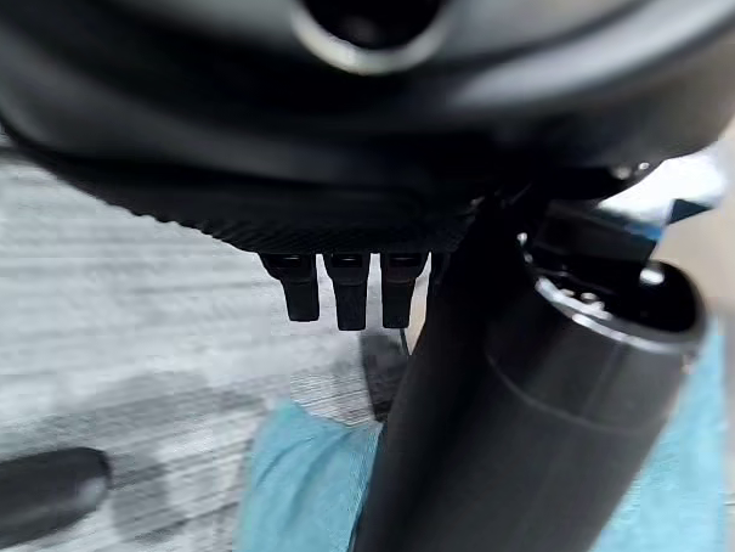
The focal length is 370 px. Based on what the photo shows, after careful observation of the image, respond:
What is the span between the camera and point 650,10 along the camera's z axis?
4.2 cm

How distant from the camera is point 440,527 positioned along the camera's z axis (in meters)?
0.081

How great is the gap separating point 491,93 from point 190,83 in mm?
41

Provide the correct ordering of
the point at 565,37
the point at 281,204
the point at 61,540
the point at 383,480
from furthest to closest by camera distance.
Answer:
1. the point at 61,540
2. the point at 383,480
3. the point at 281,204
4. the point at 565,37

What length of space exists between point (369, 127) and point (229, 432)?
0.495 meters

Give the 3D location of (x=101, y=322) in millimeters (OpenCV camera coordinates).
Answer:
(-318, 57, 457)

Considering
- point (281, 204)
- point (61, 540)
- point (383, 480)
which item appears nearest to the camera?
point (281, 204)

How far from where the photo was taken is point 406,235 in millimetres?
83

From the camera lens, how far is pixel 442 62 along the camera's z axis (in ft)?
0.162

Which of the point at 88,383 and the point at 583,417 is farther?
the point at 88,383

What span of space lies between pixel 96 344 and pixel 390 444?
479 millimetres

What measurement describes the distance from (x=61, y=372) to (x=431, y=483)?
1.638 feet

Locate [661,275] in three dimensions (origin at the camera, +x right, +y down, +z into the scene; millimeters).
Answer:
(51, 0, 62)

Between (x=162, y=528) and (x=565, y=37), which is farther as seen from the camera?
(x=162, y=528)

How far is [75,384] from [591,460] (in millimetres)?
524

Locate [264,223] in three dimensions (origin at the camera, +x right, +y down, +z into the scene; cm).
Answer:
(-2.0, -1.0, 7.3)

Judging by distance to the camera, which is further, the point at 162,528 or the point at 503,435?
the point at 162,528

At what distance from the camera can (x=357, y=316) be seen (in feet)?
0.586

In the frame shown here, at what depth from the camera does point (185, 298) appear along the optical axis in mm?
499

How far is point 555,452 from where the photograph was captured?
0.210ft

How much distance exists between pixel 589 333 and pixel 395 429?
0.191ft

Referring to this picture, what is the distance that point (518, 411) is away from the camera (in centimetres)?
6.3

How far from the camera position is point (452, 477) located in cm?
7.5
